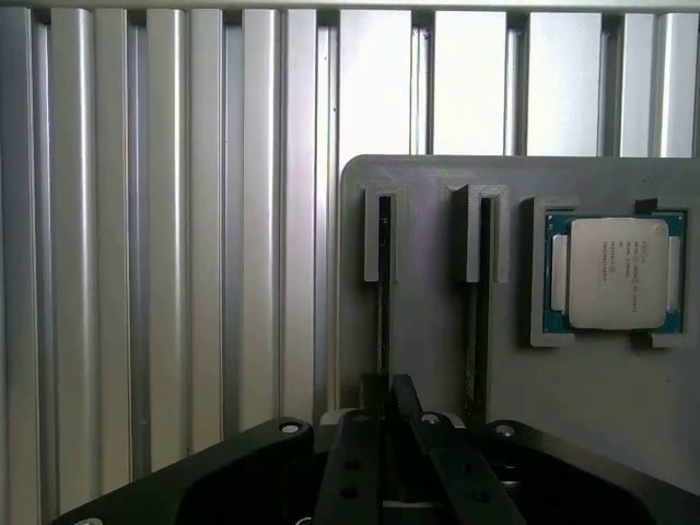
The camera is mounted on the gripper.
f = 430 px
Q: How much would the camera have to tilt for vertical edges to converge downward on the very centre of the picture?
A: approx. 1°
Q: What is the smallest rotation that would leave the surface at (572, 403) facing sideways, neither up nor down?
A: approx. 89°
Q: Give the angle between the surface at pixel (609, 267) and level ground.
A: approx. 1°
